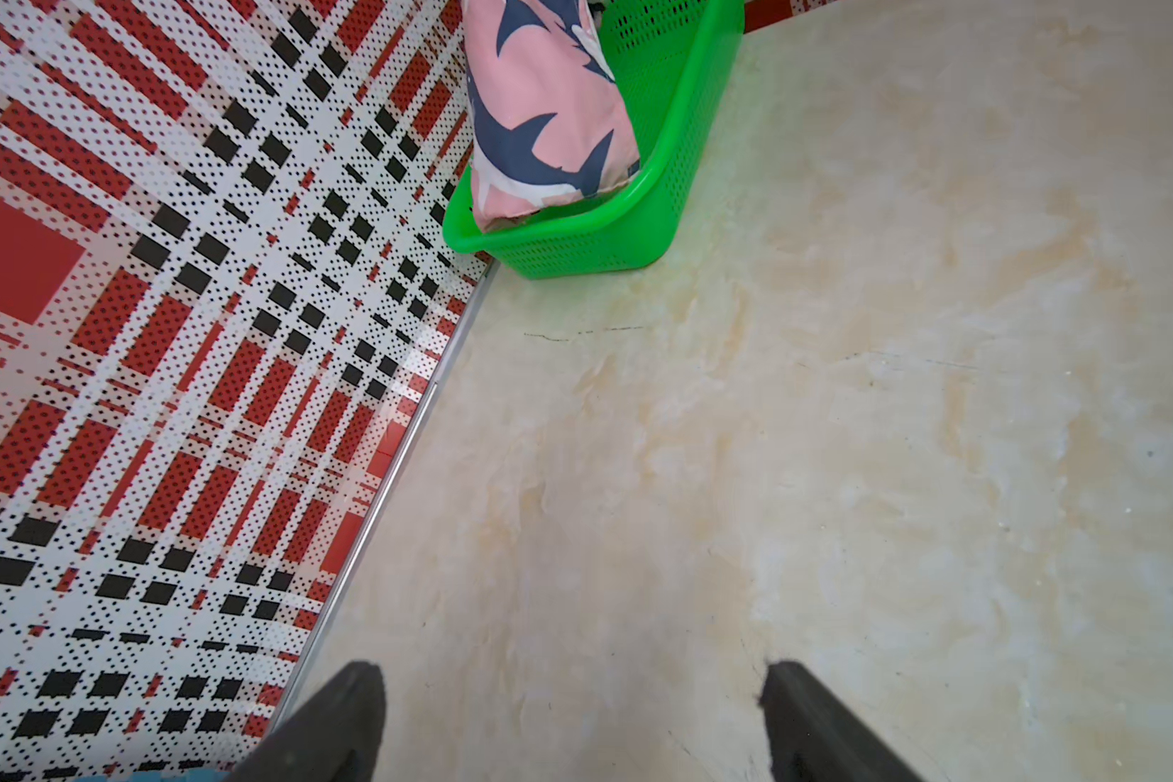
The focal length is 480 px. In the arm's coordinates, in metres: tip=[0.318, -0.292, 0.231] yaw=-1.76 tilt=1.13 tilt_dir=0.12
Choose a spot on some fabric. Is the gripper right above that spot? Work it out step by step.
Fabric: at (555, 149)
Going straight down, the gripper lands at: (795, 724)
Gap right in the picture ≈ -0.060 m
Gap up in the picture ≈ 0.365 m
Picture right, in the arm's axes = (cos(yaw), sin(yaw)) = (cos(-1.76), sin(-1.76)) = (-0.188, -0.982)
Picture up, in the arm's axes = (-sin(yaw), cos(yaw)) = (0.982, -0.188)
Move = gap right × picture right + gap up × picture up = -0.060 × (-0.188, -0.982) + 0.365 × (0.982, -0.188) = (0.370, -0.010) m
New position = tip + move = (0.318, -0.292) + (0.370, -0.010) = (0.688, -0.302) m
Length of the move = √(0.370² + (-0.010)²) = 0.370 m
Lined up (within 0.02 m)? 0.370 ≥ 0.02, so no
